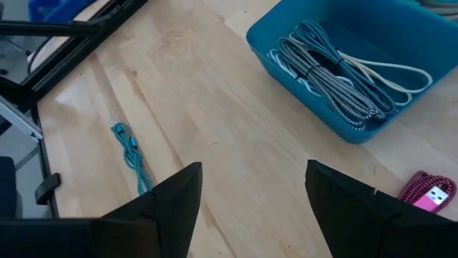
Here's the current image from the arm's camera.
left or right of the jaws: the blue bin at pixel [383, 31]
right
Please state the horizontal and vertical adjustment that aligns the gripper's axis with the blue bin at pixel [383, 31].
16.3 cm right, 6.9 cm up
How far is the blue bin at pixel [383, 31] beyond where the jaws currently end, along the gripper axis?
about 18.8 cm
